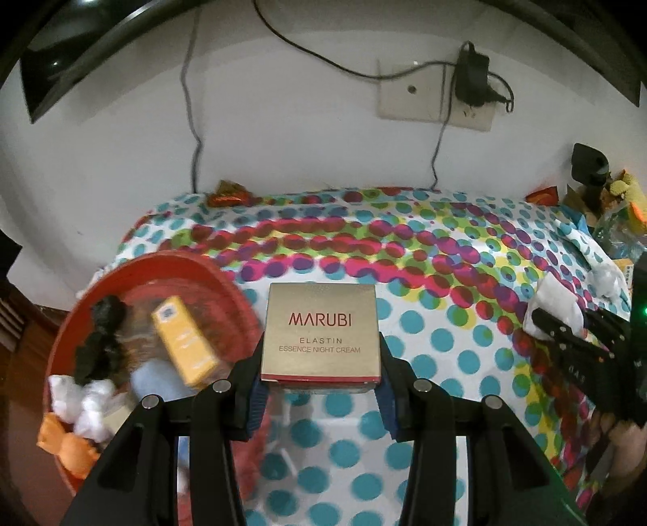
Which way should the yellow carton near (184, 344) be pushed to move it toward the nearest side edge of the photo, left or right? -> left
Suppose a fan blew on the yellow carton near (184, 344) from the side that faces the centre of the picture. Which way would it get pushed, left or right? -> left
